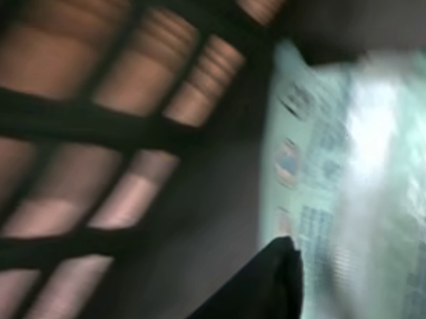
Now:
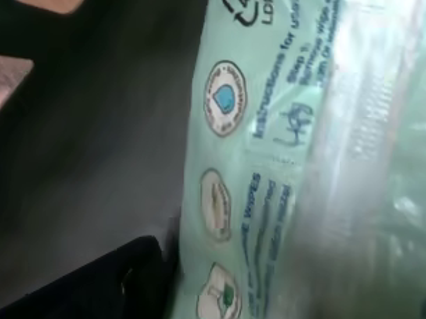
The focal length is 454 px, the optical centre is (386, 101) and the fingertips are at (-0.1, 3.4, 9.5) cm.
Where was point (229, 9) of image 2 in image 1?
[284, 106]
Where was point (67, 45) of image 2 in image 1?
[192, 143]
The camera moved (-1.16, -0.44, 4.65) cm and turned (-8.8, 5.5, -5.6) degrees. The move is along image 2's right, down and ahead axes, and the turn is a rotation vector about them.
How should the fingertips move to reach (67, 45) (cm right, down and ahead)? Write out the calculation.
Match in image 1: (192, 143)
Lens distortion: small
Without the rotation = (192, 143) rotated by (8.8, -5.5, 5.6) degrees = (138, 51)
Parallax in x = 138 - 67 = 71 px
Pixels from centre = 138 - 386 = -248 px
Depth = (focal length * move right - pixels from centre * move ahead) / parallax = (454 * (-1.16) - (-248) * 4.65) / 71 = (-526.64 - (-1153.2)) / 71 = 626.56 / 71 = 8.8 cm
Right of the camera = (x - centre x) * depth / focal length = (67 - 386) * 8.8 / 454 = -6.2 cm
Down from the camera = (y - centre y) * depth / focal length = (45 - 101) * 8.8 / 454 = -1.1 cm
From the fingertips = (right, down, depth) - fingertips = (-6.2, -1.1, 8.8) - (-0.1, 3.4, 9.5) = (-6.1, -4.5, -0.7) cm
Between the fingers? no
